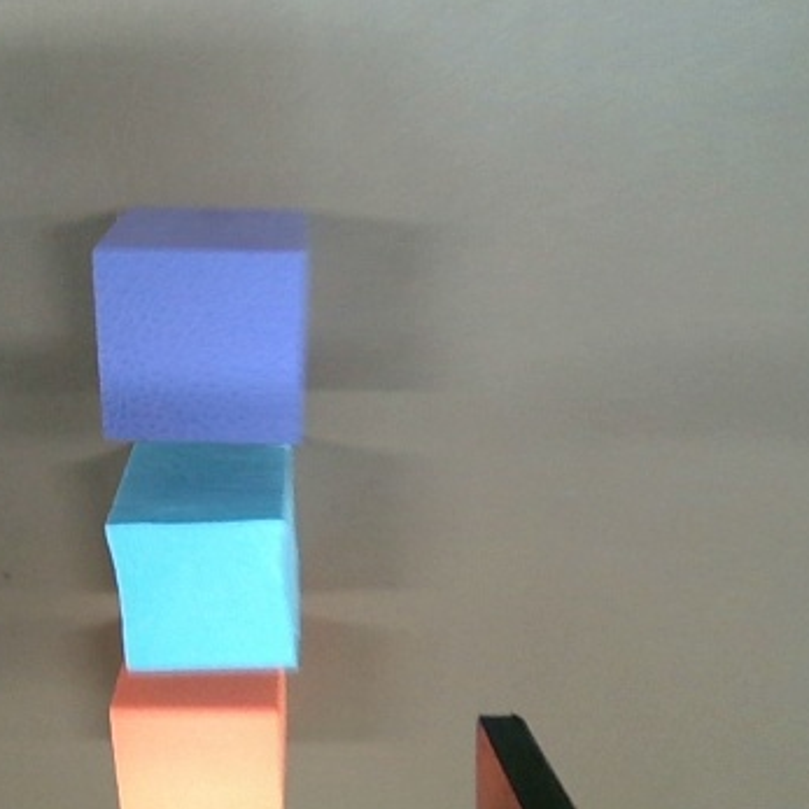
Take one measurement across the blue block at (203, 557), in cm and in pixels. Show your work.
True size ≈ 6.0 cm
Opposite edges: (113, 557), (297, 557)
Size in pixels = 297 - 113 = 184 px
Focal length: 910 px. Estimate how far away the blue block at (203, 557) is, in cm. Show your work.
Distance from the camera = focal length · true size / size in pixels = 910 · 6.0 / 184 = 29.7 cm
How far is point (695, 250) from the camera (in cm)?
30.6
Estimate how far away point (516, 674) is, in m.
0.385
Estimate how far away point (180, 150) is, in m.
0.301
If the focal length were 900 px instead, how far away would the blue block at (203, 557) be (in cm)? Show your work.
Distance from the camera = focal length · true size / size in pixels = 900 · 6.0 / 184 = 29.3 cm
